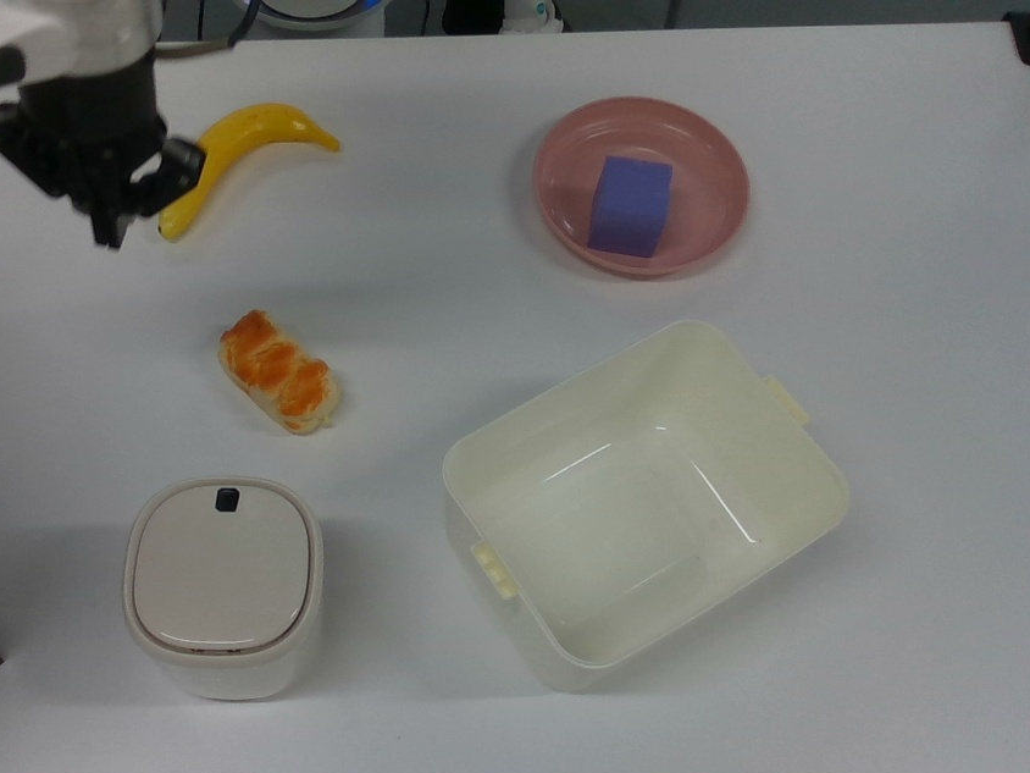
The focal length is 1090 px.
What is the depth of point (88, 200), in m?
0.670
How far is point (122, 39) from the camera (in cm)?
52.9
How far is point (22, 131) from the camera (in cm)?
63.5
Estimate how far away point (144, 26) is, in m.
0.535
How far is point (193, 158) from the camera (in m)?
0.641
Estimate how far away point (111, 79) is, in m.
0.555
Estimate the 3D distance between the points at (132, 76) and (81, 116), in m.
0.035
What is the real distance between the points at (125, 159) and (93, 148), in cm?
1.9
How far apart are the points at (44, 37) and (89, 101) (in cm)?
5.6
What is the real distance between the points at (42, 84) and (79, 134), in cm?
3.4
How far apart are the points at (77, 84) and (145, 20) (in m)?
0.049
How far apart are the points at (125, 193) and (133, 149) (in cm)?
5.3
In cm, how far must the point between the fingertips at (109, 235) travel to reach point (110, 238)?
1.6
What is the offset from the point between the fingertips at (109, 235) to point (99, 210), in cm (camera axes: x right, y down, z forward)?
0.2, -1.0, -3.1
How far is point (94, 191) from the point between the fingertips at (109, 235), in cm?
4.6
